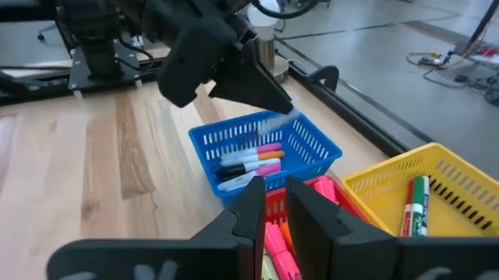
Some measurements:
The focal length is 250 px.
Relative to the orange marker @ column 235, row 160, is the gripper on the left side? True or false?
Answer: False
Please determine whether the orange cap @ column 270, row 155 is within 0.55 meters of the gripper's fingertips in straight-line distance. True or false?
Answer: True
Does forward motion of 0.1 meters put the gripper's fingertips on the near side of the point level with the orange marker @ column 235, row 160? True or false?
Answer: True
